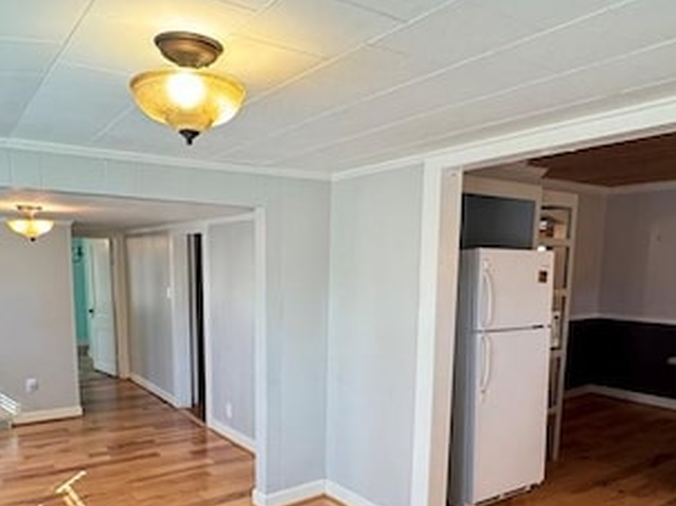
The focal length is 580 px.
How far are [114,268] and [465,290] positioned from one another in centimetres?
555

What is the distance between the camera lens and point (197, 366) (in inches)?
251

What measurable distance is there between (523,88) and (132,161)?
7.10ft

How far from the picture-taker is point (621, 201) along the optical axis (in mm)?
7182

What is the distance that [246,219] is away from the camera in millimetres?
4959

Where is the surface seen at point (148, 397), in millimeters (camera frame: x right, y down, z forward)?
(-2311, 1810, 6824)

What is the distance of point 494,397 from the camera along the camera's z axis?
12.2ft

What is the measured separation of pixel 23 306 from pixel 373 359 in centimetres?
403

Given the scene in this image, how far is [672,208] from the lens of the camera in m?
6.67

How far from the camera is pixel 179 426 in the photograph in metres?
5.64

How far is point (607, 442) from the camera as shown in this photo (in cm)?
522

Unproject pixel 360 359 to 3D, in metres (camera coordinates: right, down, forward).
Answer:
(0.15, 0.74, 3.77)

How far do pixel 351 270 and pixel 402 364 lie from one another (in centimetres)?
76

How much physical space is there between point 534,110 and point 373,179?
4.67ft

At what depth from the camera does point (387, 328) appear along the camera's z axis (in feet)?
11.7

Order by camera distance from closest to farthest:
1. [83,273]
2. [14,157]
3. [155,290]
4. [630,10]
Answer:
[630,10], [14,157], [155,290], [83,273]

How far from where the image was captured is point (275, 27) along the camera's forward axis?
1.62m

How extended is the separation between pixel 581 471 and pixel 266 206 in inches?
128

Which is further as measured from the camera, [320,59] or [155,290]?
[155,290]

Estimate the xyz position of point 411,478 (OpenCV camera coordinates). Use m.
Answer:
(0.44, 1.37, 3.28)

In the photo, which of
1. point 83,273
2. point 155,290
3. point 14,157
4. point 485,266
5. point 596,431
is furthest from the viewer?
point 83,273

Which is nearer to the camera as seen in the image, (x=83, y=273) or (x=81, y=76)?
(x=81, y=76)

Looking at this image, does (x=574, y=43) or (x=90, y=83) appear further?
(x=90, y=83)
